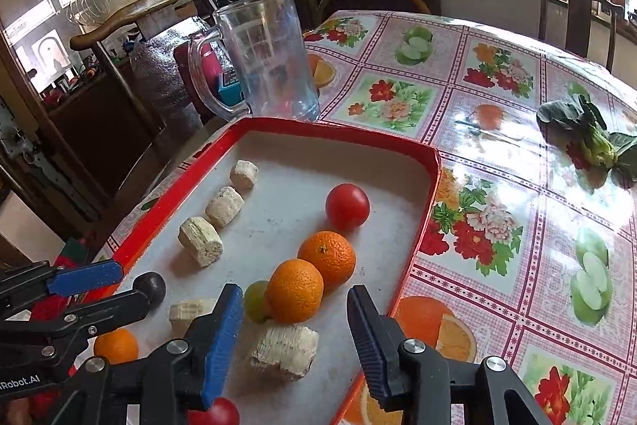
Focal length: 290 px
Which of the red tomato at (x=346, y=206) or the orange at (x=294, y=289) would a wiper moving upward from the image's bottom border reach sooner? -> the orange
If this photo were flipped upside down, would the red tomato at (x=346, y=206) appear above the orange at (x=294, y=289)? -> no
